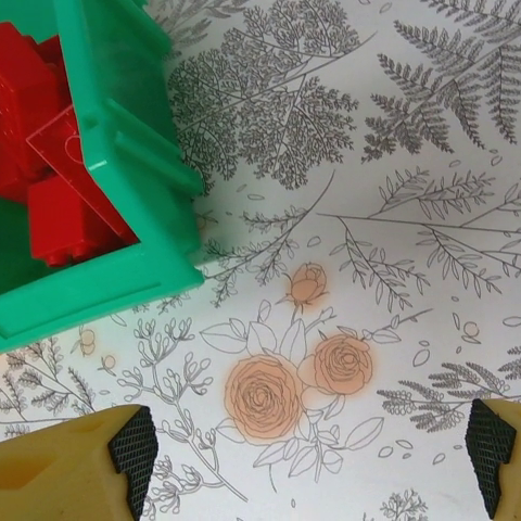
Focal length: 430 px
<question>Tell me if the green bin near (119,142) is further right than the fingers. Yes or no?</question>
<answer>No</answer>
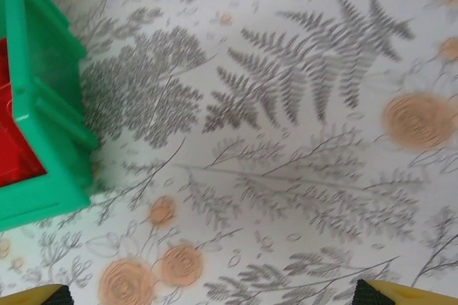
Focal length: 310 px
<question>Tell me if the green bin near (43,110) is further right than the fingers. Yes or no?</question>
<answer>No</answer>
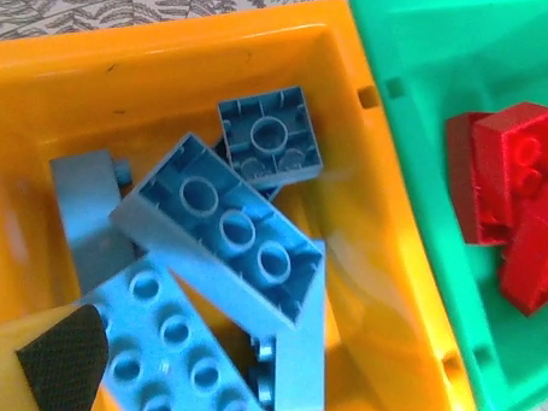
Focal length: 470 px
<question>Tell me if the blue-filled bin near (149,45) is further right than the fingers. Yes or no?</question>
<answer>No</answer>
